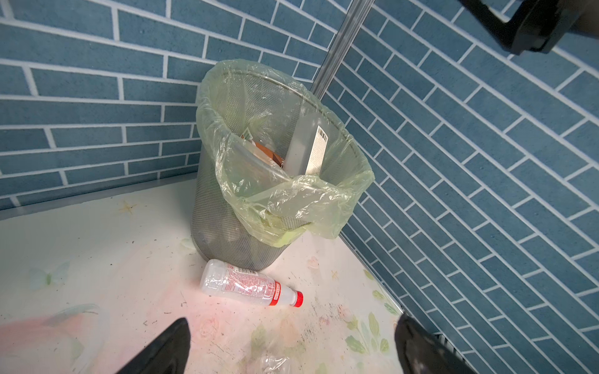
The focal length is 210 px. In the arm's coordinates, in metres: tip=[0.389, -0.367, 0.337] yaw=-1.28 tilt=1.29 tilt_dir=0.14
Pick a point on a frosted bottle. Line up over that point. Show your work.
Frosted bottle: at (308, 146)
Spot straight below the gripper: below the image
Offset right in the image ≈ 0.066 m
Offset up in the image ≈ 0.284 m
Image right, in the arm's axes = (cos(yaw), sin(yaw)) = (cos(-1.28), sin(-1.28)) = (0.287, -0.958)
Image up, in the arm's axes = (-sin(yaw), cos(yaw)) = (0.958, 0.287)
Move = offset right × image right + offset up × image up = 0.066 × (0.287, -0.958) + 0.284 × (0.958, 0.287) = (0.291, 0.018) m
New position = tip + move = (0.389, -0.367) + (0.291, 0.018) = (0.680, -0.349) m
Length of the move = √(0.291² + 0.018²) = 0.292 m
Lined up to begin with (within 0.02 m)? 0.292 ≥ 0.02, so no
